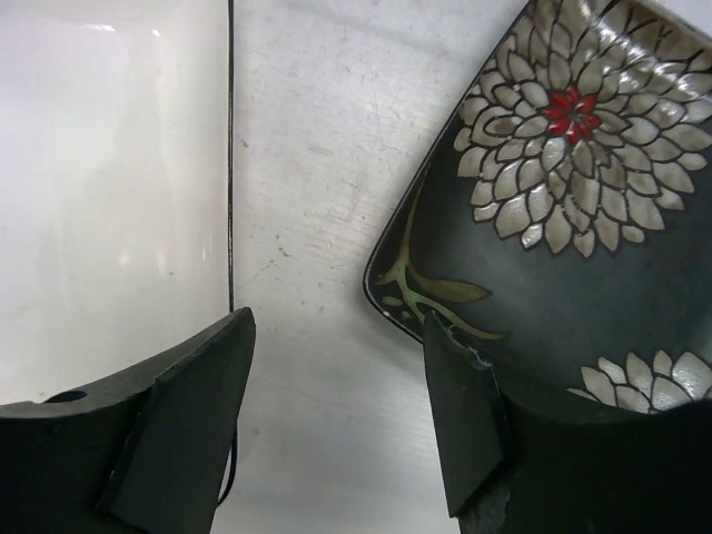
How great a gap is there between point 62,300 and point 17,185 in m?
0.06

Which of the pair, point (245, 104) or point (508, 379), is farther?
point (245, 104)

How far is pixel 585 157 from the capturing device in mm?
215

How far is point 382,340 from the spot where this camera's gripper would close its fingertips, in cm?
6.9

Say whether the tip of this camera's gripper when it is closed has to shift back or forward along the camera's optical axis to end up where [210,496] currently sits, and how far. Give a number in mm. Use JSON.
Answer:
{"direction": "back", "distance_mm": 41}

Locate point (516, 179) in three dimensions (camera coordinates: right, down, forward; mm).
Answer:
(78, -46, 212)

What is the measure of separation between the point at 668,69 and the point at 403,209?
15.1 centimetres

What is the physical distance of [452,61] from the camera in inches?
8.79

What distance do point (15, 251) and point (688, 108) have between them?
12.83 inches

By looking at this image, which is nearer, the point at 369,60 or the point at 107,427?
the point at 107,427

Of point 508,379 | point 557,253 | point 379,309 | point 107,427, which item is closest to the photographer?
point 107,427

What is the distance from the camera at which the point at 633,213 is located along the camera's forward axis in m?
0.21

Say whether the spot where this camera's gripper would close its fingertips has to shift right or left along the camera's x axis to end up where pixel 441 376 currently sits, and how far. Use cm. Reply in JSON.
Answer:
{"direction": "right", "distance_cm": 3.1}

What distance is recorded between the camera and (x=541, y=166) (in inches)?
8.38

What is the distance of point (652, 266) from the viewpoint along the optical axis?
213mm

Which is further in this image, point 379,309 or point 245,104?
point 245,104

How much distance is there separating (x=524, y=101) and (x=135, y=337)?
21.4 centimetres

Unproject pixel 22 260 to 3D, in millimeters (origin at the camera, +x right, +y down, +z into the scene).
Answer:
(-149, -6, 193)

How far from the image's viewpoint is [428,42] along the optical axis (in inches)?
8.79

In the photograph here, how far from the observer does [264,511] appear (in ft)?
0.68

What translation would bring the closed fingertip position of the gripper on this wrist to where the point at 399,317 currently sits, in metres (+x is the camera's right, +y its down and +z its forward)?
(0.025, 0.003, 0.043)

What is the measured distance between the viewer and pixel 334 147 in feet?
0.71

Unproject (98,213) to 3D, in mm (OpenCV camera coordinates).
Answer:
(-116, -27, 195)

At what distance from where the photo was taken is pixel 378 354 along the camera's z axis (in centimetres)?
21.3

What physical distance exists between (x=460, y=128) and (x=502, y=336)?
99mm

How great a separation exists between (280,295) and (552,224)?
137mm

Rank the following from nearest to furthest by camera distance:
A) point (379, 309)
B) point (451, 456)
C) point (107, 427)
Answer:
1. point (107, 427)
2. point (451, 456)
3. point (379, 309)
